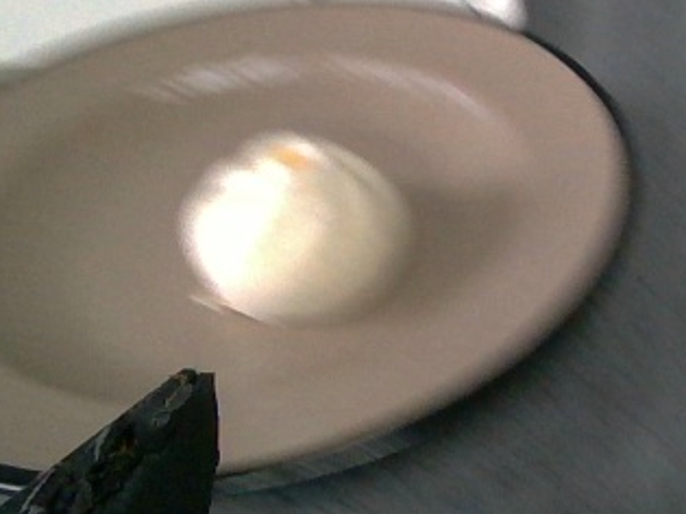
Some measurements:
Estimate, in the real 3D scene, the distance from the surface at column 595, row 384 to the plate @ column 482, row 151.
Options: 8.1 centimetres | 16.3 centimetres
8.1 centimetres
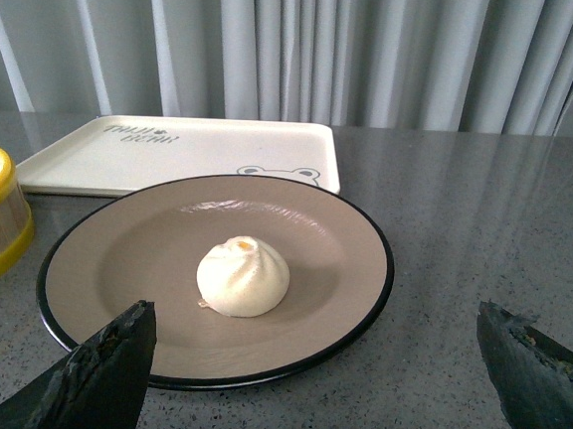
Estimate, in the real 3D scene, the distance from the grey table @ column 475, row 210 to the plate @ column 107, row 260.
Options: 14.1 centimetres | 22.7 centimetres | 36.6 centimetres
36.6 centimetres
